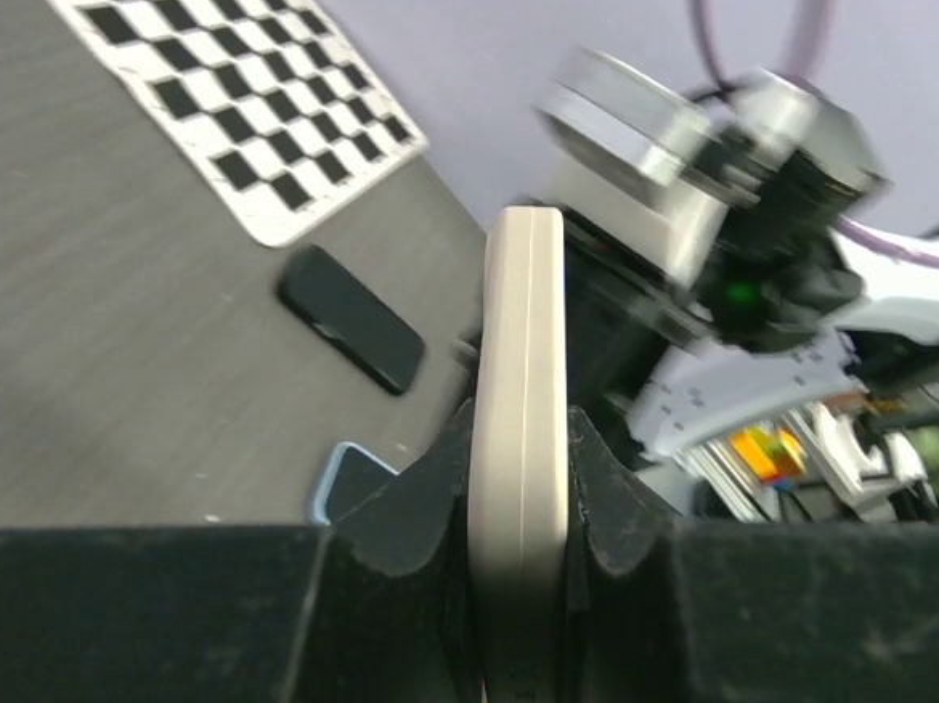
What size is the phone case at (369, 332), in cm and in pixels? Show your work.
Physical size ≈ 15.1 cm
Opposite edges: (289, 265), (417, 373)
Apparent size = sqrt((417 - 289)^2 + (373 - 265)^2) = 167 px
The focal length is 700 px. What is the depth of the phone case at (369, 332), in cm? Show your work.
Distance = focal length * physical size / apparent size = 700 * 15.1 / 167 = 63.3 cm
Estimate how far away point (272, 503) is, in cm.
49.4
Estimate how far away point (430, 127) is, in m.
0.873
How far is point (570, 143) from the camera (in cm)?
21.0
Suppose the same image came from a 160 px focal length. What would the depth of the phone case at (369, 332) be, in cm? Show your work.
Distance = focal length * physical size / apparent size = 160 * 15.1 / 167 = 14.5 cm
